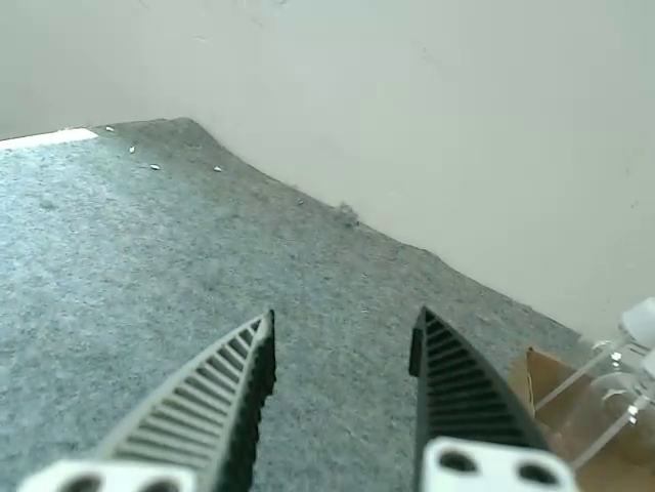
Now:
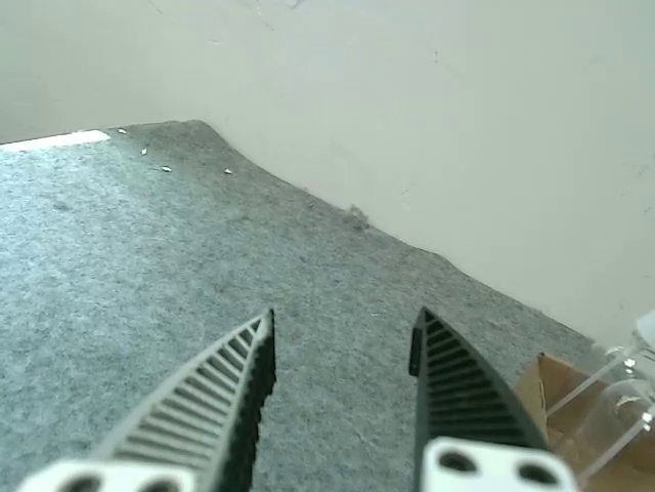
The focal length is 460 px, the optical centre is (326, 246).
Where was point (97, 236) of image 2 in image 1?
[84, 235]
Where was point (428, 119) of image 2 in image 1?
[417, 116]
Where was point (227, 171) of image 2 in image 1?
[217, 169]
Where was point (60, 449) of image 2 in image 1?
[47, 450]
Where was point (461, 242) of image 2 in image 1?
[450, 238]
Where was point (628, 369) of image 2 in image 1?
[615, 362]
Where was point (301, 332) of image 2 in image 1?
[291, 330]
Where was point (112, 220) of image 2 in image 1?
[99, 219]
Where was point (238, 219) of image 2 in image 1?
[228, 217]
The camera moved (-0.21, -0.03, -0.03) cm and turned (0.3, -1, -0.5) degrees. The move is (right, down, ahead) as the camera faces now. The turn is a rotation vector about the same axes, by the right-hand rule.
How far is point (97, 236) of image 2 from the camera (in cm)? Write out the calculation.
Match in image 1: (84, 235)
Lens distortion: small
With the camera's turn undone = (84, 235) rotated by (-0.3, 1, 0.5) degrees = (94, 235)
Shift in x = 94 − 97 = -3 px, too small to triangulate
Depth by eye ≈ 35.7 cm
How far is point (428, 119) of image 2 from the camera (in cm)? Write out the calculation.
Match in image 1: (417, 116)
Lens distortion: small
With the camera's turn undone = (417, 116) rotated by (-0.3, 1, 0.5) degrees = (426, 119)
Shift in x = 426 − 428 = -2 px, too small to triangulate
Depth by eye ≈ 44.8 cm
